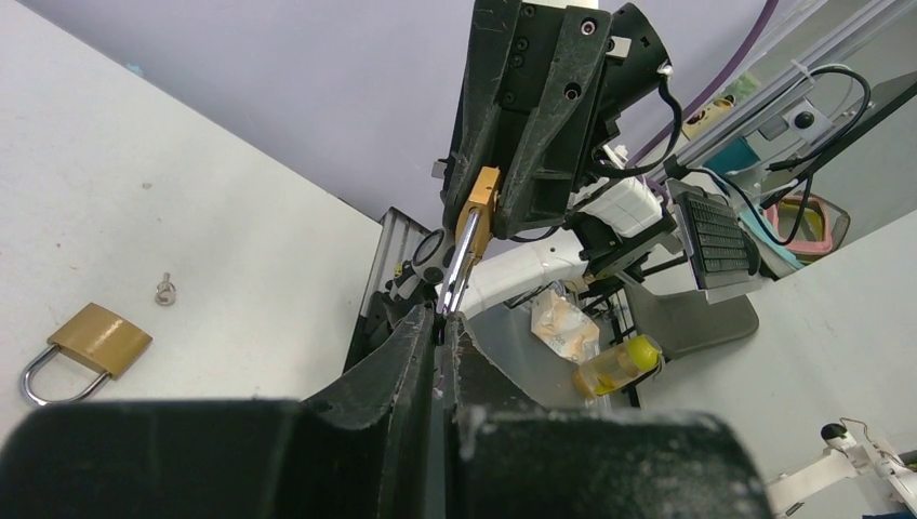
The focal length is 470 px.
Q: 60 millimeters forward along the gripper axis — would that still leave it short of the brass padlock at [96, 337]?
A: Yep
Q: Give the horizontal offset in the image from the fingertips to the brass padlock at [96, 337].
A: Best guess: 13.2 inches left.
